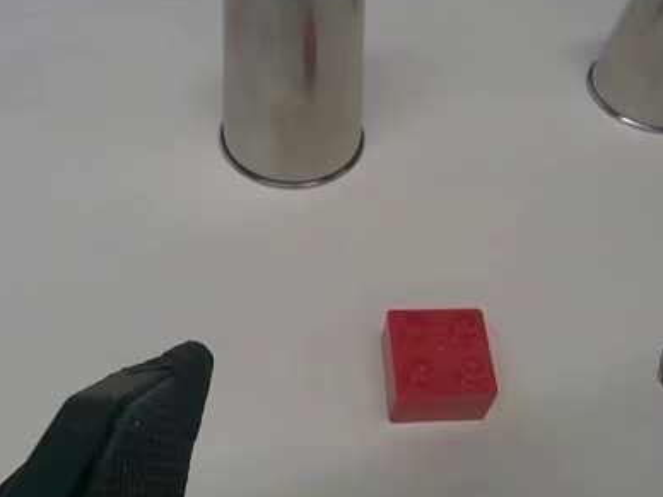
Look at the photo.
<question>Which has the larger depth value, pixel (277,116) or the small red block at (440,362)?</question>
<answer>pixel (277,116)</answer>
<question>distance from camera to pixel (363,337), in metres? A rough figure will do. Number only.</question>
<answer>0.22</answer>
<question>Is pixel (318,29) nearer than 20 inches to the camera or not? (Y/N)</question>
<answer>Y</answer>
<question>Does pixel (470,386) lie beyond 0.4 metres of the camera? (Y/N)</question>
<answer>N</answer>
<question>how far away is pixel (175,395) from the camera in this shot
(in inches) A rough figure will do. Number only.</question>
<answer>3</answer>
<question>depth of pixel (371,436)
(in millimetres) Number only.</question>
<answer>200</answer>
